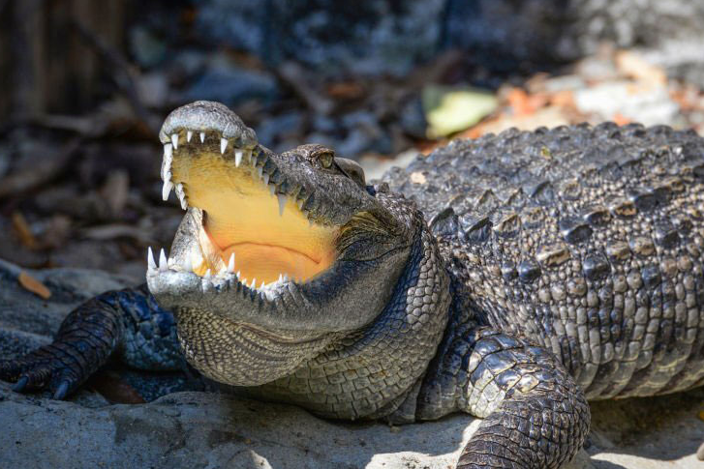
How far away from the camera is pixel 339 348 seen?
3.10 metres

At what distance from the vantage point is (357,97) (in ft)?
23.9

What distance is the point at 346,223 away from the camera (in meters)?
2.90

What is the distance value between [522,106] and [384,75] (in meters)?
1.23

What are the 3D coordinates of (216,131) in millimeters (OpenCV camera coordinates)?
(-342, -260, 2408)

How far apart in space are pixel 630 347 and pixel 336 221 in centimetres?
143

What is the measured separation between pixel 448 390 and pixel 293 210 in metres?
0.95

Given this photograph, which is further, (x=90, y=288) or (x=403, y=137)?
(x=403, y=137)

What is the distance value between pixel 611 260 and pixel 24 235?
12.2ft

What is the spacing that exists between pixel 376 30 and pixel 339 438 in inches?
200

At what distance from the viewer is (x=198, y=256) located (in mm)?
2762

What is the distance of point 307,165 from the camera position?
280 cm

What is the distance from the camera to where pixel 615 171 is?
3.73 meters

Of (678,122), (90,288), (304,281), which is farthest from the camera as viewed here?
(678,122)

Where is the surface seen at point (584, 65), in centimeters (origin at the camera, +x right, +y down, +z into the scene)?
(182, -133, 729)

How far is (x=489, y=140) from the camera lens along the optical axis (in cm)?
399

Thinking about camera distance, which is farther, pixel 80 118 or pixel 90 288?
pixel 80 118

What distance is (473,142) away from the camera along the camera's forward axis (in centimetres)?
400

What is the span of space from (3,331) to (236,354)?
4.20 ft

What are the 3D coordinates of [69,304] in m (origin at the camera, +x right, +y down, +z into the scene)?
(-1.25, 0.31, 4.26)

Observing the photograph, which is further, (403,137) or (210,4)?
(210,4)

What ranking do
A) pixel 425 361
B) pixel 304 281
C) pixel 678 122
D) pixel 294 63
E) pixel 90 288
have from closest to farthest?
pixel 304 281
pixel 425 361
pixel 90 288
pixel 678 122
pixel 294 63

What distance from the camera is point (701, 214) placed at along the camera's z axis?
372 cm
